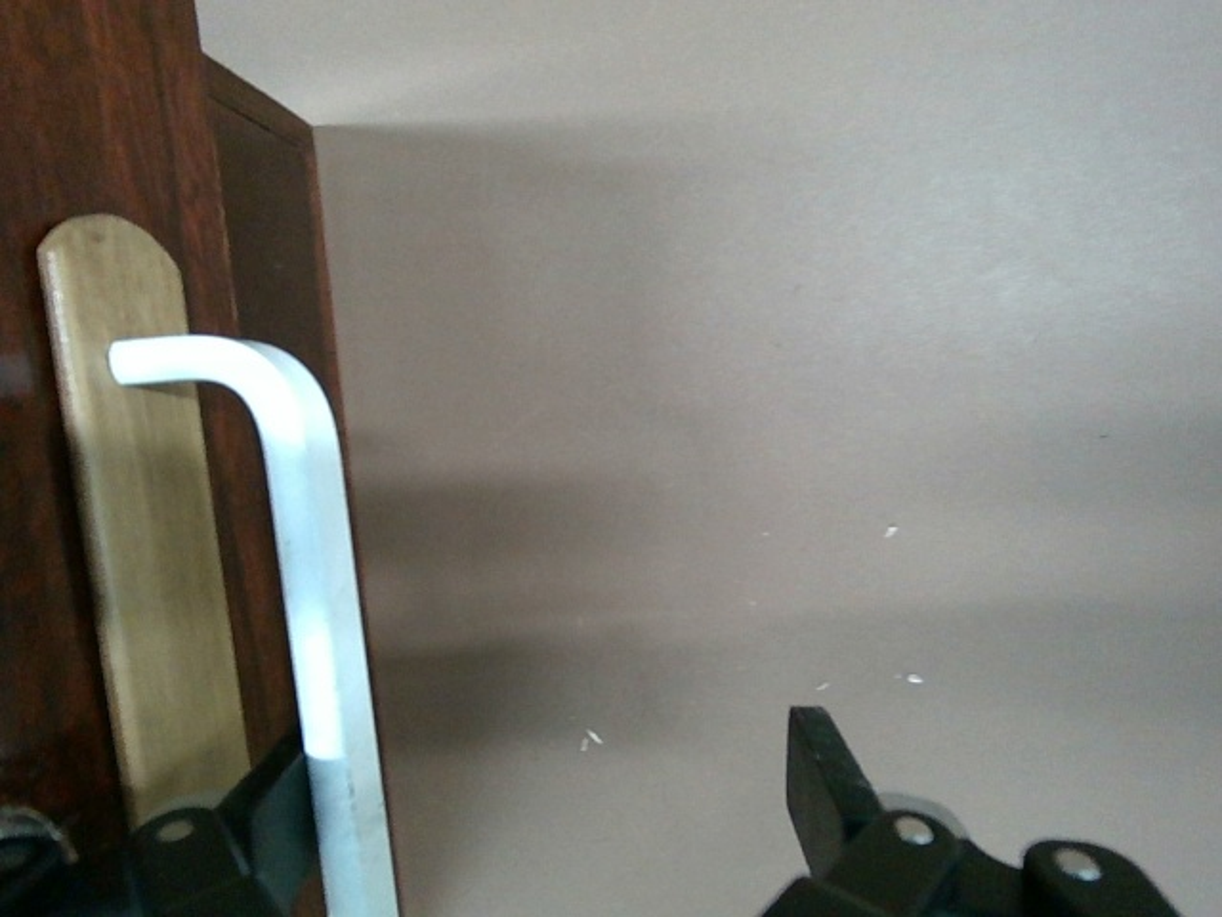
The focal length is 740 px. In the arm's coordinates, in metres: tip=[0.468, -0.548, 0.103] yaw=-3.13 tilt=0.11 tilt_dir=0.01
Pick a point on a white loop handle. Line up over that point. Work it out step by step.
White loop handle: at (304, 612)
Spot straight below the gripper: (624, 606)
Error right in the image: about -0.034 m
Error up in the image: about 0.043 m
Image right, in the arm's axes = (cos(yaw), sin(yaw)) = (cos(-3.13), sin(-3.13)) = (-1.000, -0.012)
Image up, in the arm's axes = (-sin(yaw), cos(yaw)) = (0.012, -1.000)
Move = error right * image right + error up * image up = -0.034 * (-1.000, -0.012) + 0.043 * (0.012, -1.000) = (0.035, -0.043) m
Goal = tip + move = (0.468, -0.548) + (0.035, -0.043) = (0.503, -0.591) m
Length of the move = sqrt(0.035^2 + (-0.043)^2) = 0.055 m
Lined up to begin with (within 0.02 m)? 0.055 >= 0.02, so no
